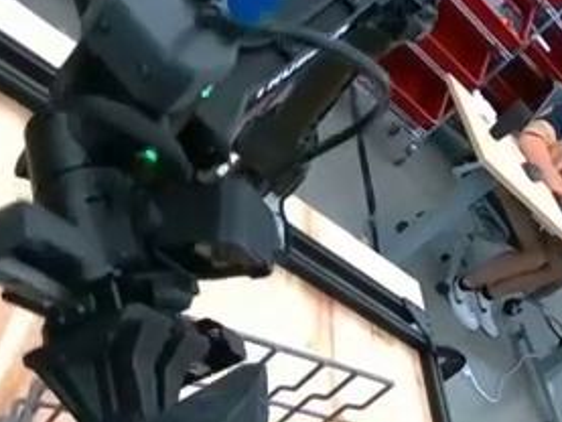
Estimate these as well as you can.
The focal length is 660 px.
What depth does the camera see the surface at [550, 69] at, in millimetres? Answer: approx. 3782 millimetres
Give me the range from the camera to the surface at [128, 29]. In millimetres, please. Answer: approx. 306 millimetres
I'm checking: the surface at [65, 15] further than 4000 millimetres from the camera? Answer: no
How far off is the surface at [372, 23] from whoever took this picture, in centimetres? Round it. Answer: approx. 49 centimetres
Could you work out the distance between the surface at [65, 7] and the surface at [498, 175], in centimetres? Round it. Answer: approx. 165 centimetres
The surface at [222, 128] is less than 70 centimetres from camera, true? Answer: yes
